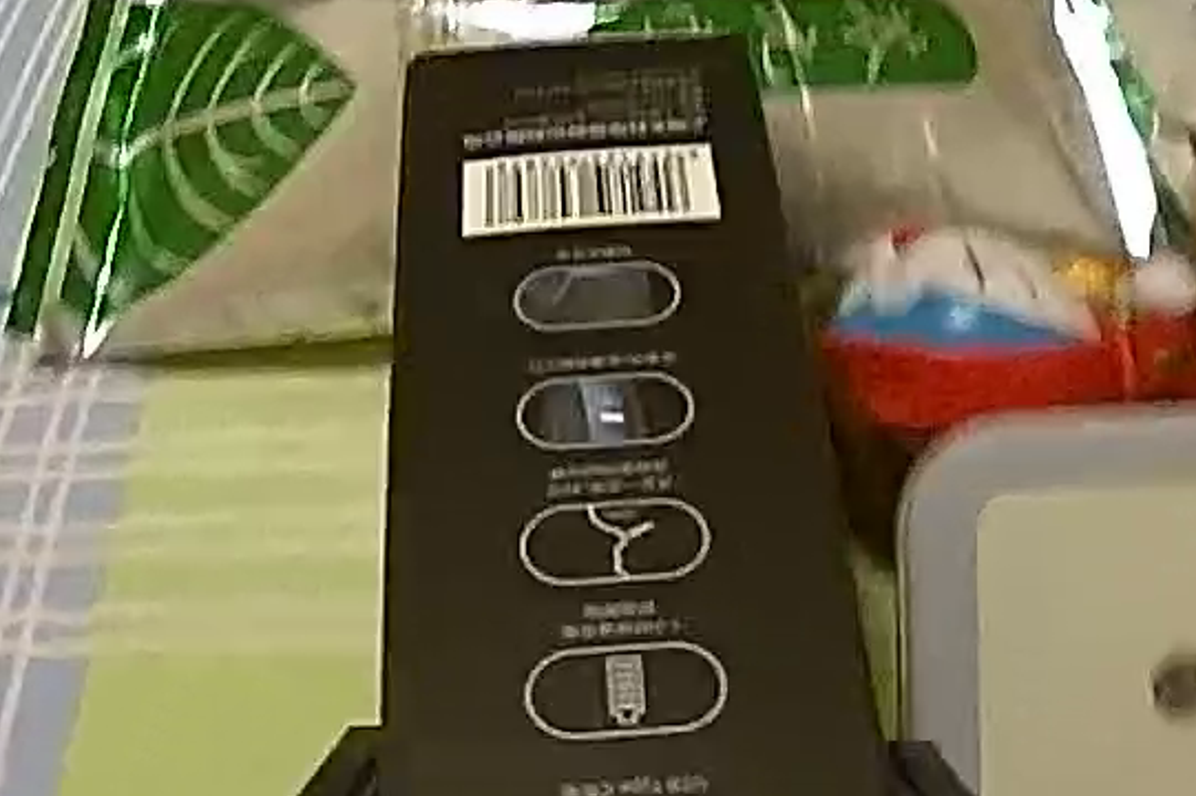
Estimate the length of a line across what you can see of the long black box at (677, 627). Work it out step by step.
True size ≈ 4.1 cm
Edge pixels: (385, 633), (858, 624)
Size in the image = sqrt((858 - 385)^2 + (633 - 624)^2) = 473 px
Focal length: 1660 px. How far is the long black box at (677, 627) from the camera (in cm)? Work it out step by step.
Distance from the camera = focal length * true size / size in the image = 1660 * 4.1 / 473 = 14.4 cm
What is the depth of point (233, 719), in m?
0.233
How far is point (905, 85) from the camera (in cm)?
25.6
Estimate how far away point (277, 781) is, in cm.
22.5
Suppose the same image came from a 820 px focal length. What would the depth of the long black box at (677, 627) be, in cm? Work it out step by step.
Distance from the camera = focal length * true size / size in the image = 820 * 4.1 / 473 = 7.1 cm
